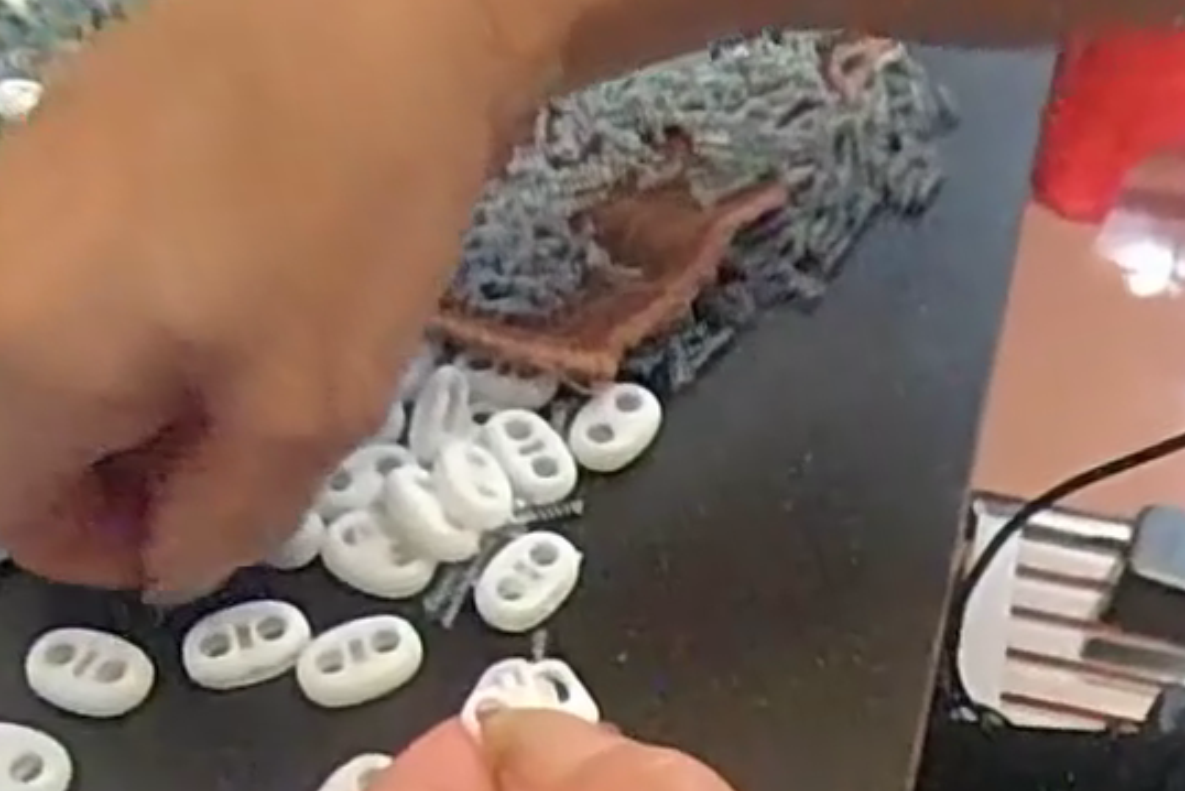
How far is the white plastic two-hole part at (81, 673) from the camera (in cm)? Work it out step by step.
Edge pixels: (24, 673), (155, 673)
Actual span ≈ 2.4 cm
Span in the image = 155 - 24 = 131 px
Focal length ≈ 1460 px
Distance = focal length · actual span / span in the image = 1460 · 2.4 / 131 = 26.7 cm
